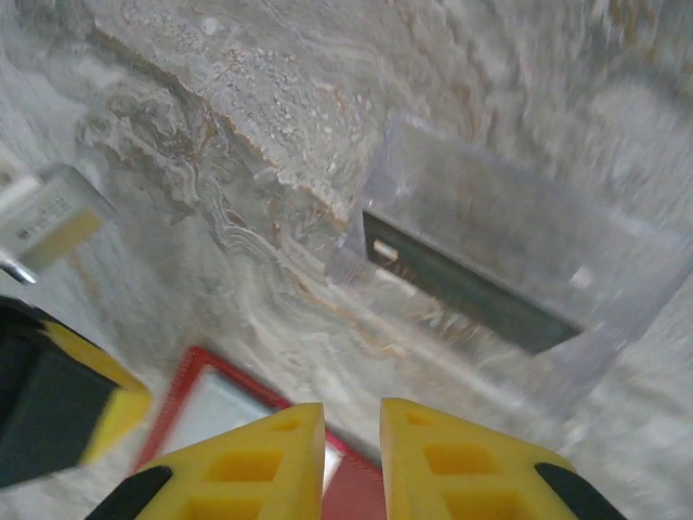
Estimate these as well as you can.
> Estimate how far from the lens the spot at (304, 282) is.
~22.0 centimetres
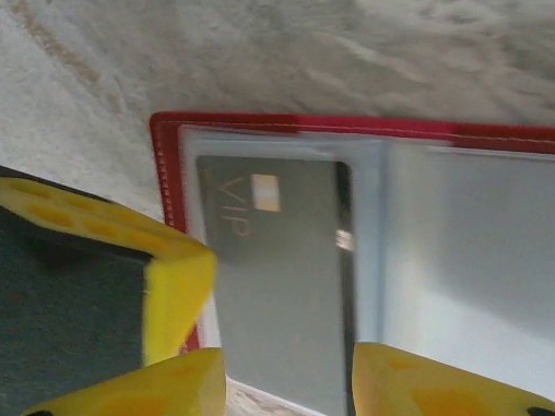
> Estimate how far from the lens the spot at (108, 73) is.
~16.2 centimetres
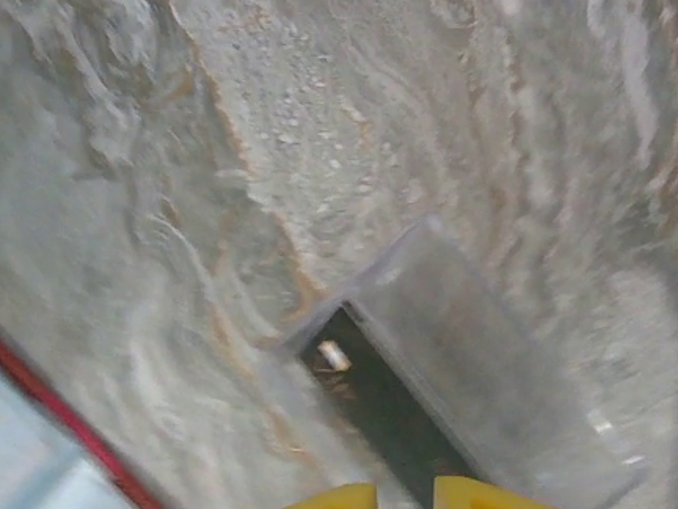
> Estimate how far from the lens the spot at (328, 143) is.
~25.7 centimetres
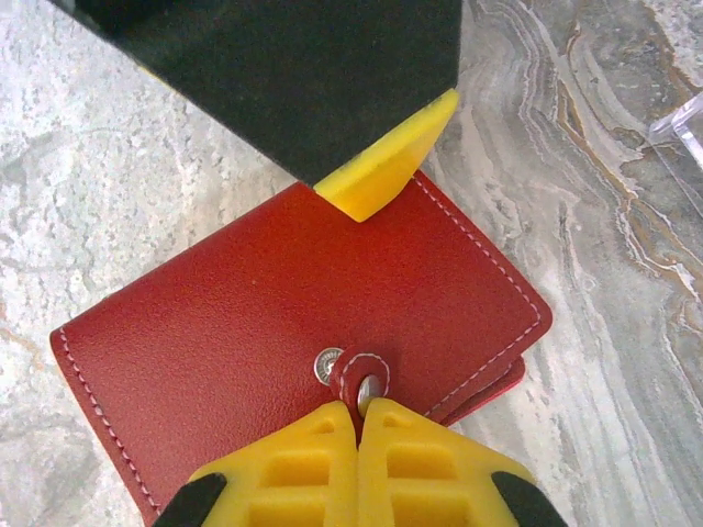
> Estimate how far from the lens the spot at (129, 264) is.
~13.2 centimetres
